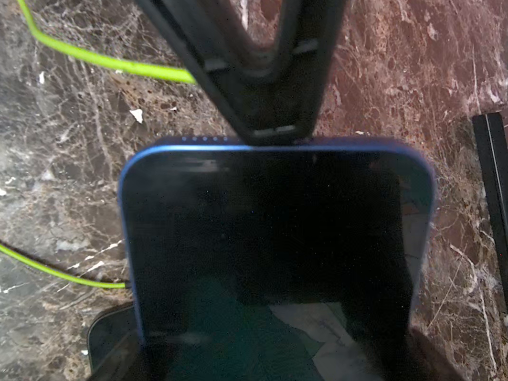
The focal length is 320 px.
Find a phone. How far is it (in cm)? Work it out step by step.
Location: (319, 200)
Endpoints: (133, 290), (416, 290)
Size in pixels = 416 - 133 = 283 px
Real size ≈ 6.4 cm
Distance from the camera = focal length · real size / size in pixels = 320 · 6.4 / 283 = 7.2 cm
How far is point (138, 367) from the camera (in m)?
0.075
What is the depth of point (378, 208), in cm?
6.7
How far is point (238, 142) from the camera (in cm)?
6.4
